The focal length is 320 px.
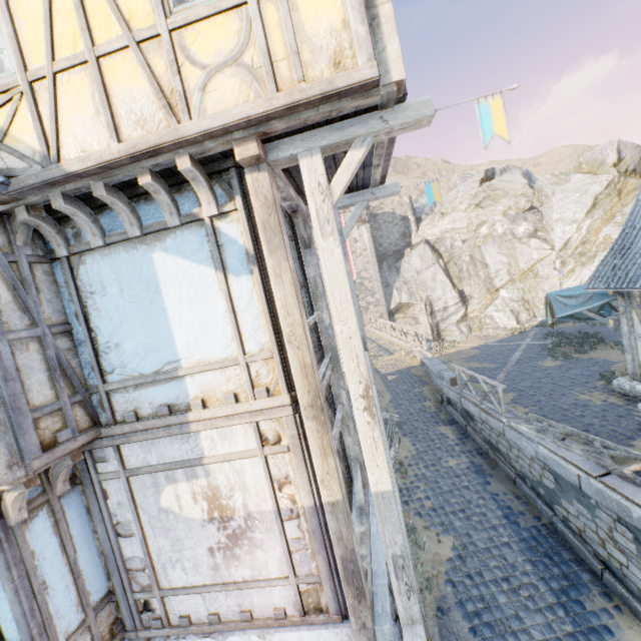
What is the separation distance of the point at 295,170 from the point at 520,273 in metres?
32.7

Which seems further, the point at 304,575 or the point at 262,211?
the point at 304,575

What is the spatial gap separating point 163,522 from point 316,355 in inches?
133

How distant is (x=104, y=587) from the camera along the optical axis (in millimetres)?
4547

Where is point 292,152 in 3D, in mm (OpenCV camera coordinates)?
(-297, -1807, 3453)

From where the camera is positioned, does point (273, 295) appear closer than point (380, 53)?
No

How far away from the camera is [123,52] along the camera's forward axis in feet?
10.3

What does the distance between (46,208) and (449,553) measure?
1101 cm

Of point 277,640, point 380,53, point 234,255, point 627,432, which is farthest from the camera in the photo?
point 627,432

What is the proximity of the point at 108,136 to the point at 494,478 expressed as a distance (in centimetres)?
1260

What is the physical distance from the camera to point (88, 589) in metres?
4.34

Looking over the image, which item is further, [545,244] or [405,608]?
[545,244]

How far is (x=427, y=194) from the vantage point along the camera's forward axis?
19.7 ft

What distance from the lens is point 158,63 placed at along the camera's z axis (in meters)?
3.11

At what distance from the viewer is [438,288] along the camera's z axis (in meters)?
37.1

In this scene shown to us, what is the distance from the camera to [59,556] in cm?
409

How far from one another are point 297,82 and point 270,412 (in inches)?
137

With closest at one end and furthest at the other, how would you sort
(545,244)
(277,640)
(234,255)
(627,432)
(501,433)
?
(234,255), (277,640), (627,432), (501,433), (545,244)

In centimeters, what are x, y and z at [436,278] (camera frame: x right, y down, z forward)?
(1348, -484, 3734)

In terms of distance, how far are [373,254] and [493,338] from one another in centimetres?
2040

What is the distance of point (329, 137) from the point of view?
11.1ft

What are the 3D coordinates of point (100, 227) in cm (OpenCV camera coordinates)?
(-270, -114, 394)

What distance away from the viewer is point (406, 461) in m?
11.9
